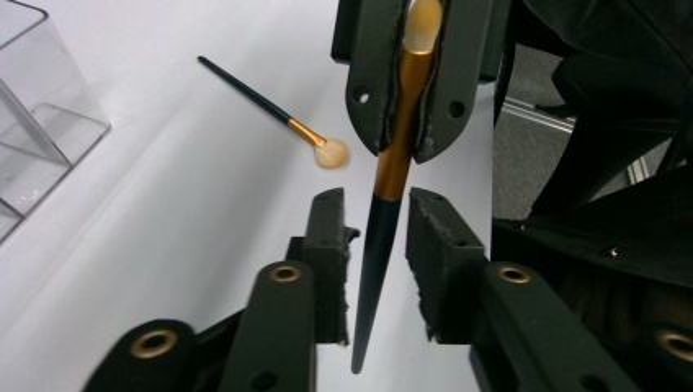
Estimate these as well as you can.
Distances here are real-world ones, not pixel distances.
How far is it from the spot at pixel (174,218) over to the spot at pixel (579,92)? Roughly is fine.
~14 inches
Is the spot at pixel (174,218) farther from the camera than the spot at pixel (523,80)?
no
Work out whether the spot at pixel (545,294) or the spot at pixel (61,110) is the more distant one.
the spot at pixel (61,110)
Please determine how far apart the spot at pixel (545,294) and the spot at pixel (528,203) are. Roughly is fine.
~46 inches
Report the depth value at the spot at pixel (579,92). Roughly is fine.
~13 inches
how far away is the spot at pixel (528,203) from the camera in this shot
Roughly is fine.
~44 inches
